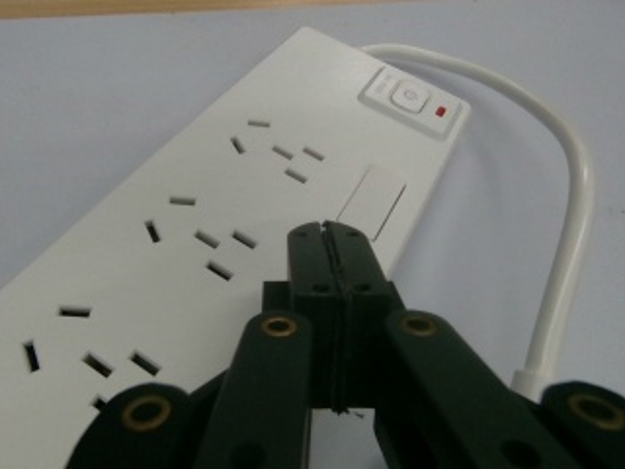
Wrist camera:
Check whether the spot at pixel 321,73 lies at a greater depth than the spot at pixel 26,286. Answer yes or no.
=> Yes.
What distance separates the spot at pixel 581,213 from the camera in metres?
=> 0.130
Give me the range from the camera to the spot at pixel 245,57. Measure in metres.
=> 0.212
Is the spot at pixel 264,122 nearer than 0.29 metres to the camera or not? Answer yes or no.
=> Yes.
